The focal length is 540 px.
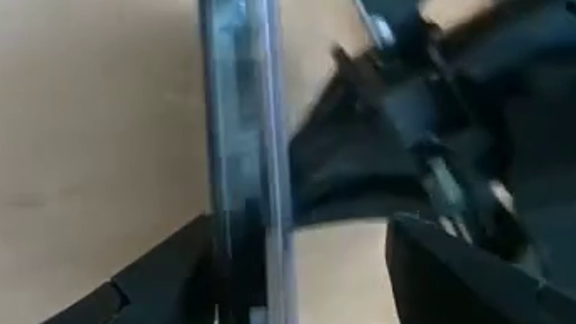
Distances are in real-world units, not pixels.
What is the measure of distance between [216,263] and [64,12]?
116mm

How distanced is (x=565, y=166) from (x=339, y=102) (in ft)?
0.244

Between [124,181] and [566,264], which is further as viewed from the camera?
[124,181]

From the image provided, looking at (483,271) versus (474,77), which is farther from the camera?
(474,77)

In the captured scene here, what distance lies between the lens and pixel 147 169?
193mm

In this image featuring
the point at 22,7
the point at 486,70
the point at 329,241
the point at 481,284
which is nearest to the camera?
the point at 481,284

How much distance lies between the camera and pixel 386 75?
0.183m

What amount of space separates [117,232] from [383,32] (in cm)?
10.8

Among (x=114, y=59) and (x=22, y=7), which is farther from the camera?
(x=114, y=59)

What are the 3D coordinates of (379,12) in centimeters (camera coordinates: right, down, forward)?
(2.7, -4.4, 16.0)

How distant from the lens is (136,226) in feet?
0.615

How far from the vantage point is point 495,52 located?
0.589ft

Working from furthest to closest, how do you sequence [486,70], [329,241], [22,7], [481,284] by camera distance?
1. [329,241]
2. [486,70]
3. [22,7]
4. [481,284]

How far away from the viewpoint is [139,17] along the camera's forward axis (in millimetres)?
191

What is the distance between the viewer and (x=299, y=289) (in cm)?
26.9

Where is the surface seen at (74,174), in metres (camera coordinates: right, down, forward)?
(-0.068, 0.004, 0.167)

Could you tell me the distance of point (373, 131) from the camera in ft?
0.627

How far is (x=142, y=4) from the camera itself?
0.631 feet

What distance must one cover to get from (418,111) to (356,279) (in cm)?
15.5

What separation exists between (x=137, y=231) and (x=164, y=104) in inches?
1.89

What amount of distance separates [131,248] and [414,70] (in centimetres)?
11.4

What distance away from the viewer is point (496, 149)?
7.20 inches

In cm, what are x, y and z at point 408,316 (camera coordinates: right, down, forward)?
(2.0, 2.7, 9.7)
